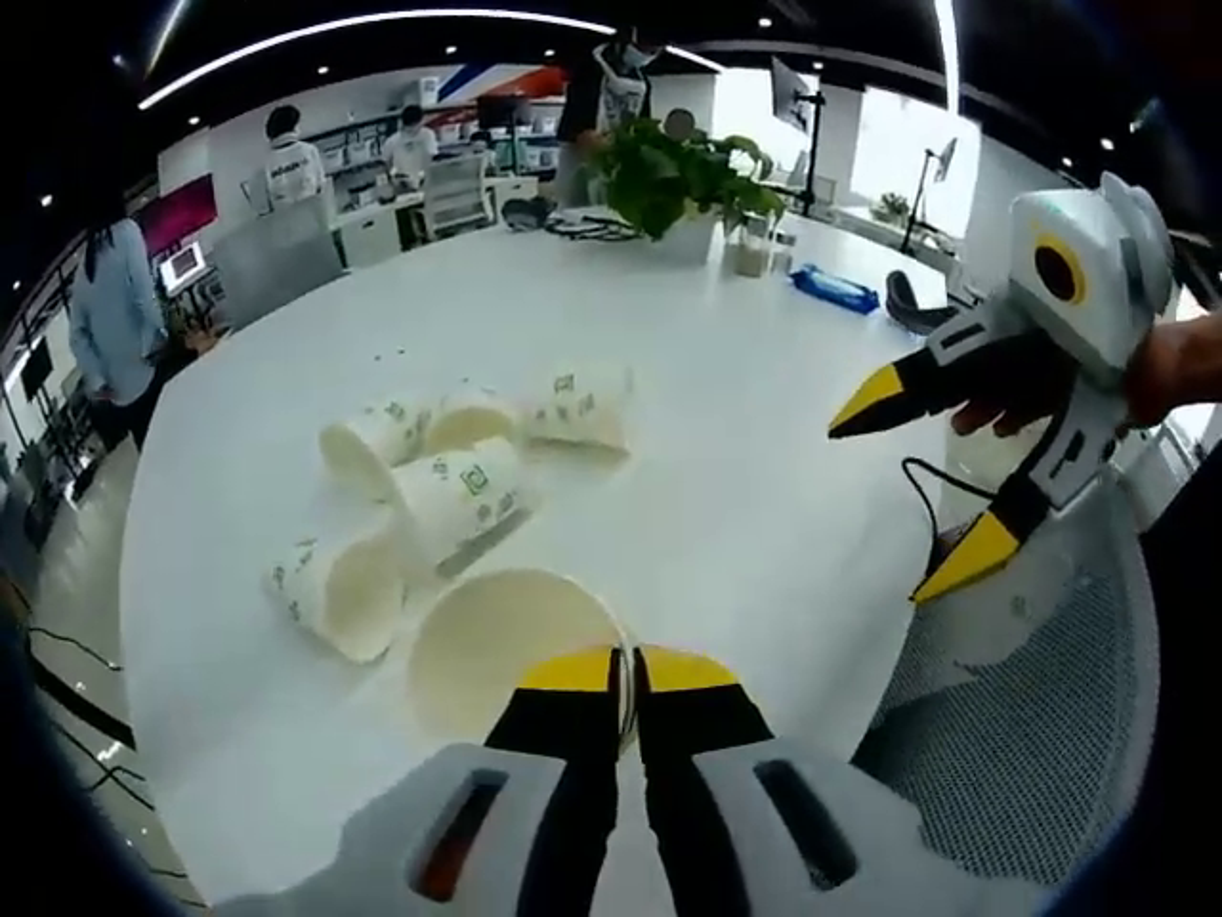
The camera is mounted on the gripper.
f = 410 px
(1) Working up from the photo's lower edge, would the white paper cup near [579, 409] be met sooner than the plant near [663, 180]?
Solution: yes
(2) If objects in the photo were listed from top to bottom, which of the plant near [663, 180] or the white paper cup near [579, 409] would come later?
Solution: the white paper cup
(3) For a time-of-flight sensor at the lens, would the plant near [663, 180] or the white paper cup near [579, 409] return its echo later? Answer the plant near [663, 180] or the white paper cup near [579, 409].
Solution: the plant
